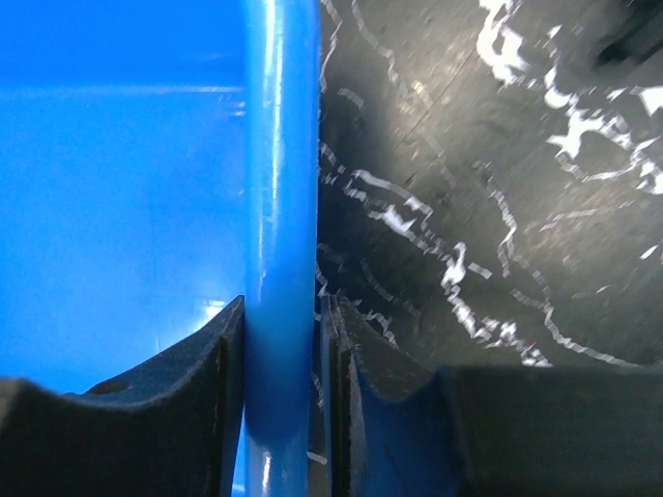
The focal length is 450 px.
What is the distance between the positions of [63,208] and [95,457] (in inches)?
10.57

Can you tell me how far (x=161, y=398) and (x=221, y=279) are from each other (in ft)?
0.667

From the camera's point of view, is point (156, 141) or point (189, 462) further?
point (156, 141)

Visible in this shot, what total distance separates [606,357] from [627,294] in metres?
0.033

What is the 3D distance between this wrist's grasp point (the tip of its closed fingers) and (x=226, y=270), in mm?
120

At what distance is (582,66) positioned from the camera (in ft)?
0.662

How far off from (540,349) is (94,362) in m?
0.265

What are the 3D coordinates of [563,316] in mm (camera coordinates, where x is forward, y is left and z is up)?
(224, -113, -33)

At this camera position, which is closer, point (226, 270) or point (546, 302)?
point (546, 302)

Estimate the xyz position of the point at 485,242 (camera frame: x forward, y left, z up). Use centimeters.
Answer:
(22.4, -7.5, 0.3)

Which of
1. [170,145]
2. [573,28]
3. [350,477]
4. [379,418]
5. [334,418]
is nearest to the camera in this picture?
[379,418]

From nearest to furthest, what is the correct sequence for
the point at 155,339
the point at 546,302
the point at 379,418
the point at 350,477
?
the point at 379,418 → the point at 350,477 → the point at 546,302 → the point at 155,339

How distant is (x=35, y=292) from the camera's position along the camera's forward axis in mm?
281

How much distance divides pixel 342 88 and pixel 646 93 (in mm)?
134

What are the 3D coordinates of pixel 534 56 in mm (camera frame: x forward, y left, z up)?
(205, -90, 86)

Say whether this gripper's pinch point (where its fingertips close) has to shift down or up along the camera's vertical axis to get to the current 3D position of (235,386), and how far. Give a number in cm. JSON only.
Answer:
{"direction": "down", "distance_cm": 1.8}

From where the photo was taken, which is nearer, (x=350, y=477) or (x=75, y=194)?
(x=350, y=477)

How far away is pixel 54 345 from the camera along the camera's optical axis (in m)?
0.286

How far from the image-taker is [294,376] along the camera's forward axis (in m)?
0.123

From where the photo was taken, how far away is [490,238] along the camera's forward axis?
0.223m

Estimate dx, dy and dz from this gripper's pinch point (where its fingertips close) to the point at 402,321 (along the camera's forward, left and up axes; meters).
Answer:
(0.092, -0.052, -0.020)

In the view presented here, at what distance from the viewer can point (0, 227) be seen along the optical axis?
276mm

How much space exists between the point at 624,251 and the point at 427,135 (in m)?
0.106

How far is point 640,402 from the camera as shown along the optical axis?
3.4 cm

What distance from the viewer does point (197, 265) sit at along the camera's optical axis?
26.3 cm

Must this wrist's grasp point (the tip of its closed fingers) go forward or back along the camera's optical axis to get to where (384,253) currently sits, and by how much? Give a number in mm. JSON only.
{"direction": "forward", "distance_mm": 87}

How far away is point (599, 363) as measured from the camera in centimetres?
22.4
